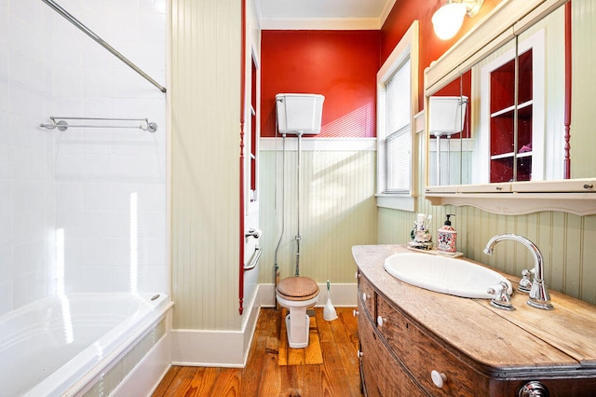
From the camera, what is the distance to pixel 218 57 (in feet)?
5.54

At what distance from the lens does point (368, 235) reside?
2.62 metres

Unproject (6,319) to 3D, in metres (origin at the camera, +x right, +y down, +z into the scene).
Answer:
(-1.56, 0.64, 1.39)

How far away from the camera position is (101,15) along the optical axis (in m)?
1.70

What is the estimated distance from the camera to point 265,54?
2.58 meters

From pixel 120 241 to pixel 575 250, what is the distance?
224 centimetres

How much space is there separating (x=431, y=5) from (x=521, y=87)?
1117 millimetres

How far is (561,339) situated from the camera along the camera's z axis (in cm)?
59

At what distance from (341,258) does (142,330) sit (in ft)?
5.82

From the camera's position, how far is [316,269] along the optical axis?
2.62 metres

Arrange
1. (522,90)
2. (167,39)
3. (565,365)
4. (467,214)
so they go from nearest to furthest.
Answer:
1. (565,365)
2. (522,90)
3. (467,214)
4. (167,39)

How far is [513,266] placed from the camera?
3.45 feet

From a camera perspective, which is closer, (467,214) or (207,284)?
(467,214)

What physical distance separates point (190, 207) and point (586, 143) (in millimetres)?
1810

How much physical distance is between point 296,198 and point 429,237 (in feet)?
4.47

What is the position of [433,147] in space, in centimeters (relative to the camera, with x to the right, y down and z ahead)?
(79, -29, 152)

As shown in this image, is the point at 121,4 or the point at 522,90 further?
the point at 121,4

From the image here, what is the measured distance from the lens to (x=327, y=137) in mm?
2586

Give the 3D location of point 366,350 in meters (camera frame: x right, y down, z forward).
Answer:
(0.31, 0.70, 1.20)

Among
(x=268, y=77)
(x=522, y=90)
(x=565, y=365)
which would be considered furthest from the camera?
(x=268, y=77)

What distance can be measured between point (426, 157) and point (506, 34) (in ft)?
2.27

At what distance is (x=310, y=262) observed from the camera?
261 centimetres

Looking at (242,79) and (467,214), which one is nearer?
(467,214)
